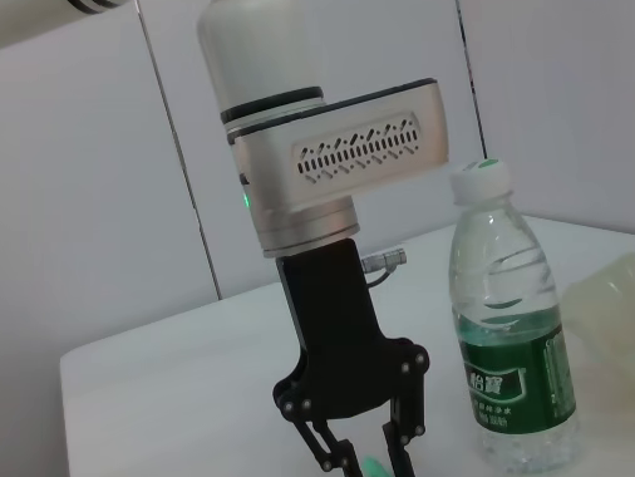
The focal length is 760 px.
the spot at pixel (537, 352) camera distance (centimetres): 41.2
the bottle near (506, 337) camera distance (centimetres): 41.3
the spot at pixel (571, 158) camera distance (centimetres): 91.0
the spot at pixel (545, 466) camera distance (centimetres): 42.9
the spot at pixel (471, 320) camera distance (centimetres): 42.5
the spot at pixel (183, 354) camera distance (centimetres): 79.3
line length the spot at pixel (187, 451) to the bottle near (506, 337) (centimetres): 27.7
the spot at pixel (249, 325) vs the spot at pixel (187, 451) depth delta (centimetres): 26.2
